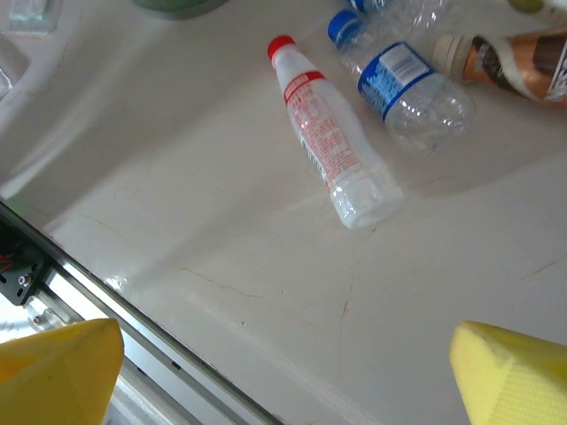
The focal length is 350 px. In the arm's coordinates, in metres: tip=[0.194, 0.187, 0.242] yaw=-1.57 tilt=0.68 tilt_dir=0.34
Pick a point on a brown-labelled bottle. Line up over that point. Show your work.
Brown-labelled bottle: pixel (518, 57)
Going straight down, the gripper lands at: (351, 291)
Error right in the image ≈ 0.133 m
Error up in the image ≈ 0.179 m
Image right, in the arm's axes = (cos(yaw), sin(yaw)) = (cos(-1.57), sin(-1.57)) = (0.001, -1.000)
Image up, in the arm's axes = (-sin(yaw), cos(yaw)) = (1.000, 0.001)
Move = error right × image right + error up × image up = 0.133 × (0.001, -1.000) + 0.179 × (1.000, 0.001) = (0.179, -0.133) m
Target = tip + move = (0.194, 0.187) + (0.179, -0.133) = (0.373, 0.054) m
Length of the move = √(0.179² + (-0.133)²) = 0.223 m
Already lined up (within 0.02 m)? 0.223 ≥ 0.02, so no
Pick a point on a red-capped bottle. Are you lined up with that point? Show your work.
Red-capped bottle: pixel (329, 142)
Going straight down, the gripper lands at: (351, 291)
Error right in the image ≈ -0.011 m
Error up in the image ≈ 0.121 m
Image right, in the arm's axes = (cos(yaw), sin(yaw)) = (cos(-1.57), sin(-1.57)) = (0.001, -1.000)
Image up, in the arm's axes = (-sin(yaw), cos(yaw)) = (1.000, 0.001)
Move = error right × image right + error up × image up = -0.011 × (0.001, -1.000) + 0.121 × (1.000, 0.001) = (0.121, 0.011) m
Target = tip + move = (0.194, 0.187) + (0.121, 0.011) = (0.315, 0.198) m
Length of the move = √(0.121² + 0.011²) = 0.121 m
Lined up (within 0.02 m)? 0.121 ≥ 0.02, so no
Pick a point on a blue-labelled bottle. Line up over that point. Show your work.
Blue-labelled bottle: pixel (408, 84)
Going straight down, the gripper lands at: (351, 291)
Error right in the image ≈ 0.052 m
Error up in the image ≈ 0.162 m
Image right, in the arm's axes = (cos(yaw), sin(yaw)) = (cos(-1.57), sin(-1.57)) = (0.001, -1.000)
Image up, in the arm's axes = (-sin(yaw), cos(yaw)) = (1.000, 0.001)
Move = error right × image right + error up × image up = 0.052 × (0.001, -1.000) + 0.162 × (1.000, 0.001) = (0.162, -0.052) m
Target = tip + move = (0.194, 0.187) + (0.162, -0.052) = (0.356, 0.135) m
Length of the move = √(0.162² + (-0.052)²) = 0.170 m
Already lined up (within 0.02 m)? 0.170 ≥ 0.02, so no
